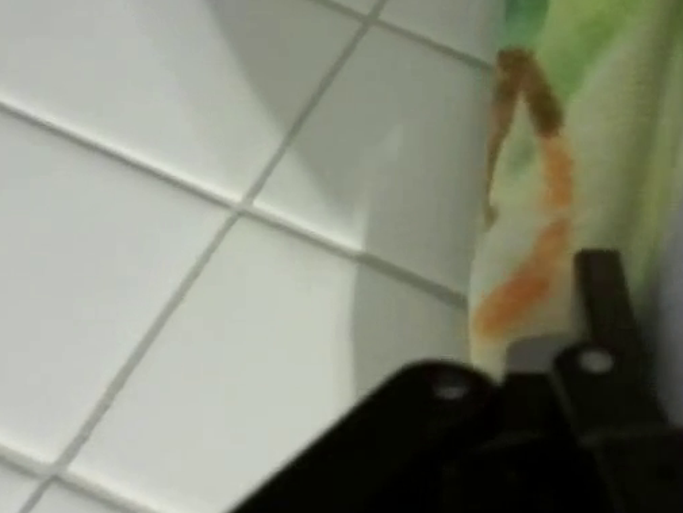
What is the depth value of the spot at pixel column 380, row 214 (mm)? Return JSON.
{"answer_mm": 253}
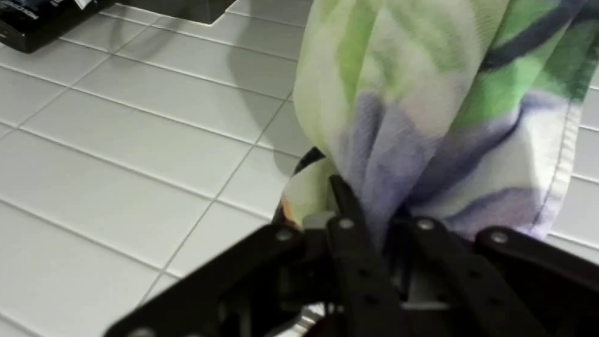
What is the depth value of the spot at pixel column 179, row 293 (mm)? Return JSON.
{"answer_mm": 95}
